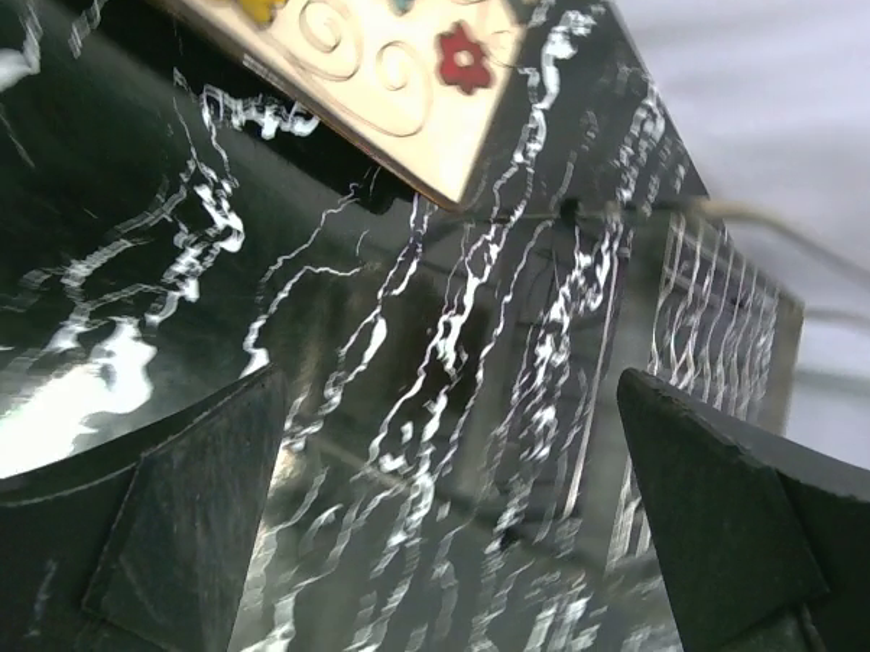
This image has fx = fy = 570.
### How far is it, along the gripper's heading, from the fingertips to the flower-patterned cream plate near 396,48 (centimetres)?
20.4 centimetres.

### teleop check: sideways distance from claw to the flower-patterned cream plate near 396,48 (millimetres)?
34 millimetres left.

